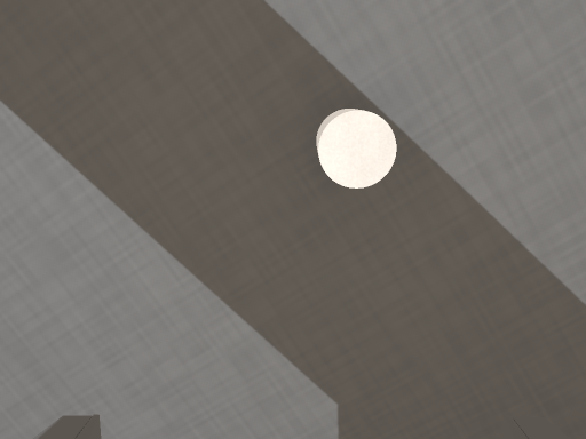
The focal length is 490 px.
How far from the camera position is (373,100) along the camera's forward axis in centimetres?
16.7

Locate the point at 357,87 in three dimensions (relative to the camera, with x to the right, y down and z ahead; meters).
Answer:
(0.022, -0.045, 0.166)

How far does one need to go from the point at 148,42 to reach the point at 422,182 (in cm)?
10.6

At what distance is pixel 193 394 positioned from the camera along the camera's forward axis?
0.196m

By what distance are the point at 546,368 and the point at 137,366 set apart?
0.160 meters

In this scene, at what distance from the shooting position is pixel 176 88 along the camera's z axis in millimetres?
168

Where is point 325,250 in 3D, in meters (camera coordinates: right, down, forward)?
(0.012, 0.012, 0.180)

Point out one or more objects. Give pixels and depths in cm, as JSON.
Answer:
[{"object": "cap", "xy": [356, 148], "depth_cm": 13.9}]

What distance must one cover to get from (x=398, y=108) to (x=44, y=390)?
177mm

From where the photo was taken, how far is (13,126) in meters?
0.172

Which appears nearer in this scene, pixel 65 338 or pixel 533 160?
pixel 533 160

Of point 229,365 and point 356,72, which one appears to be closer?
point 356,72

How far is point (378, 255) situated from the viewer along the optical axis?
18.0cm

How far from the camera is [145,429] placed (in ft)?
0.657

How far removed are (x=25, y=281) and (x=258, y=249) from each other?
0.090m

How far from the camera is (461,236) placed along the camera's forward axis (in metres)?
0.177

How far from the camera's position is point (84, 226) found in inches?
7.10
